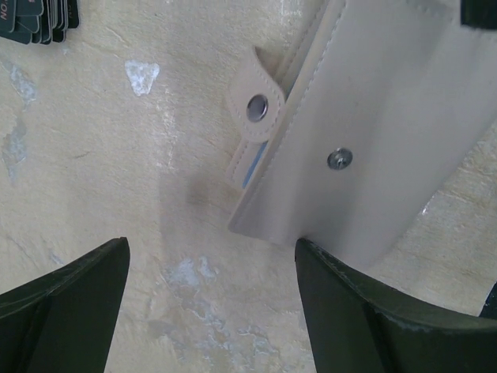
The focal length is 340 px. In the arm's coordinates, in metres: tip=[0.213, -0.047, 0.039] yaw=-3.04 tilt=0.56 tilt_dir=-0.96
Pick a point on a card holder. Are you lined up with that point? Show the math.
Card holder: pixel (397, 81)
Spot straight below the gripper: (230, 218)
Gap right in the image ≈ 0.063 m
Gap up in the image ≈ 0.072 m
Image right, in the arm's axes = (cos(yaw), sin(yaw)) = (cos(-3.04), sin(-3.04)) = (-0.995, -0.101)
Image up, in the arm's axes = (-sin(yaw), cos(yaw)) = (0.101, -0.995)
Move = gap right * image right + gap up * image up = 0.063 * (-0.995, -0.101) + 0.072 * (0.101, -0.995) = (-0.055, -0.078) m
Target = tip + move = (0.213, -0.047) + (-0.055, -0.078) = (0.158, -0.125) m
Distance to move = sqrt((-0.055)^2 + (-0.078)^2) = 0.095 m
Lined up (within 0.02 m)? 0.095 >= 0.02, so no
